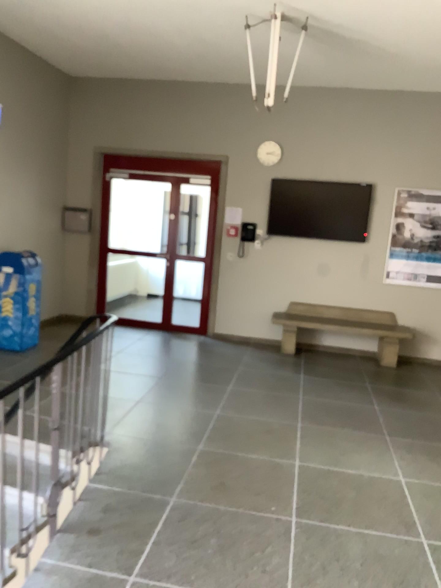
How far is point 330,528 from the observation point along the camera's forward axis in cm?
268

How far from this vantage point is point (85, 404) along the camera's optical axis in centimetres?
281

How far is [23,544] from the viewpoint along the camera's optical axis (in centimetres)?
221

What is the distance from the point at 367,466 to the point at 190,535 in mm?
1453

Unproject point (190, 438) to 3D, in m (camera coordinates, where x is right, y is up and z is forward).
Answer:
(-0.21, -1.10, 3.61)

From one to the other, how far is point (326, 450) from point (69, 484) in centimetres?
183

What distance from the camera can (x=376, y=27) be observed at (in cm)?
426

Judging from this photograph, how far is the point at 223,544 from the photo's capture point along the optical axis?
2475 millimetres

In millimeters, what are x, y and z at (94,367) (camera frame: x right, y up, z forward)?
(-716, -456, 2830)

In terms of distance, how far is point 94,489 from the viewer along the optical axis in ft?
9.41

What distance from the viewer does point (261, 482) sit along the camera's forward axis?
3.08 m

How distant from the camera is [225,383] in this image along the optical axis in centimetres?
489

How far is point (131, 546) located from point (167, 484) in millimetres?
595

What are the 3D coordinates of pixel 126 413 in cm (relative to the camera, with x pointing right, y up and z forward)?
(-74, -100, 396)

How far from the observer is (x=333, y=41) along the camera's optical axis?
15.4 ft
